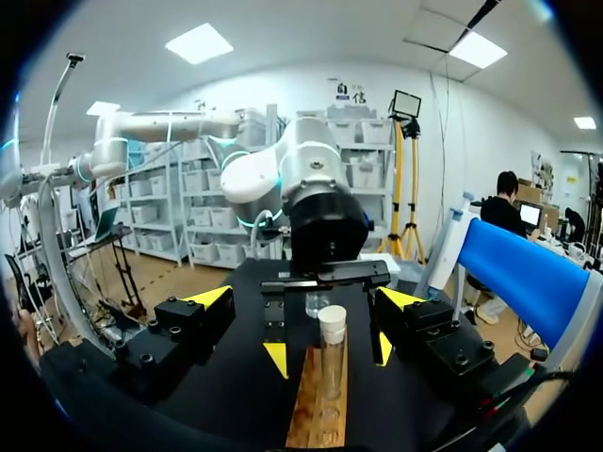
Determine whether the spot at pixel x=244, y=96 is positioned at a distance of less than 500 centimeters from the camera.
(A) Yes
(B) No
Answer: A
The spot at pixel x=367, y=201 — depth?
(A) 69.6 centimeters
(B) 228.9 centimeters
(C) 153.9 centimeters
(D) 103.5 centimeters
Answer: B
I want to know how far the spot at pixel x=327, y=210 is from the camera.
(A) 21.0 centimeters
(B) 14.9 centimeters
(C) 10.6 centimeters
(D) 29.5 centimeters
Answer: B
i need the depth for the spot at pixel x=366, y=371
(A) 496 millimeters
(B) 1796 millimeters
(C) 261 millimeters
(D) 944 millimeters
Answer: C
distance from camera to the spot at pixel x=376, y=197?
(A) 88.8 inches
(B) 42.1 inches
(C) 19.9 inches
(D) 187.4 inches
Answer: A
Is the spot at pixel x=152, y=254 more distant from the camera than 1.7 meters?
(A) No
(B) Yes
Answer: B
